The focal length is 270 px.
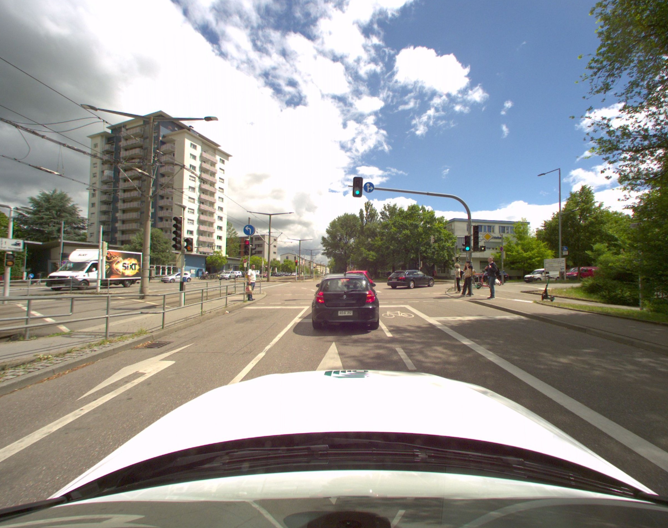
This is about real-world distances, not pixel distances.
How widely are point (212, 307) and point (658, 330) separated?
42.2 feet

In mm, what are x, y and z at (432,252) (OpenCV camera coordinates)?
(16024, -1843, 43278)

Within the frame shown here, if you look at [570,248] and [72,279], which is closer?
[72,279]

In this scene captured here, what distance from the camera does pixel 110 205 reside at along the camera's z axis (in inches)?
3006

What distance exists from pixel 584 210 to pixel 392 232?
25.2m

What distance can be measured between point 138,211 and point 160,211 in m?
9.11

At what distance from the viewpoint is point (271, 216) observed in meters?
38.8

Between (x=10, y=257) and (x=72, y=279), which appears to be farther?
(x=10, y=257)

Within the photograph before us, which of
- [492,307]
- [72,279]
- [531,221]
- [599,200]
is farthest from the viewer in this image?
[531,221]

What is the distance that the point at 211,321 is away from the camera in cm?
825

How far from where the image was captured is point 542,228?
82.9ft

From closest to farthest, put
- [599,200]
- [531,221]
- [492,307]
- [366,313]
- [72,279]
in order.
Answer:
[366,313], [492,307], [72,279], [599,200], [531,221]

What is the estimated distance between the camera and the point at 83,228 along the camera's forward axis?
222 feet

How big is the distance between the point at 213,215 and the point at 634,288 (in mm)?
81772

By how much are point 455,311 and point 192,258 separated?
68480 mm

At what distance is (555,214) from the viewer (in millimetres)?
24956

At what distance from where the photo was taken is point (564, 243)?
24890 millimetres

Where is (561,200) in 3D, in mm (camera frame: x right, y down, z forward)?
(20169, -5504, 23384)

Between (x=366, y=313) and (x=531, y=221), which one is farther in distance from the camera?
(x=531, y=221)

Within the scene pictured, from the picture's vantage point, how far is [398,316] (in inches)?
334

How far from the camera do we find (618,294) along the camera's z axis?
51.2ft

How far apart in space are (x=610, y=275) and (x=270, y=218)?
3543 cm

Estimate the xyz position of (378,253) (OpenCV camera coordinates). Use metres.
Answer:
(8.24, -1.80, 49.74)
